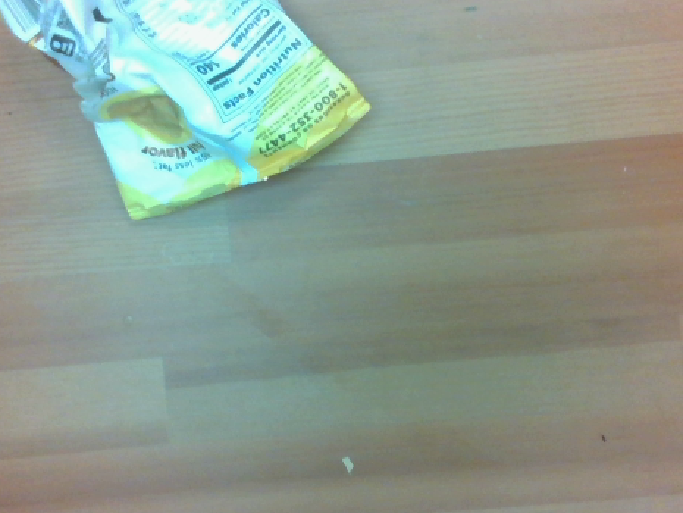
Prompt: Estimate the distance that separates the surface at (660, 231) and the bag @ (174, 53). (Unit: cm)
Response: 25.5

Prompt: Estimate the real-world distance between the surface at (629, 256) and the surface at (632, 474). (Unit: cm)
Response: 10.9

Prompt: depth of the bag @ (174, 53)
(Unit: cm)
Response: 40.2

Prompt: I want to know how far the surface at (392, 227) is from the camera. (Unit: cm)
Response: 45.2

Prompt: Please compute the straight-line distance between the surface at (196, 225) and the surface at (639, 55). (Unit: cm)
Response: 23.9

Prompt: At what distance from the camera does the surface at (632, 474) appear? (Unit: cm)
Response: 45.8

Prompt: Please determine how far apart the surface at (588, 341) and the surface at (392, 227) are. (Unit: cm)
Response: 11.4

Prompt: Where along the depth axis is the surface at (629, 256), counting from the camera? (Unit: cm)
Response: 45.6

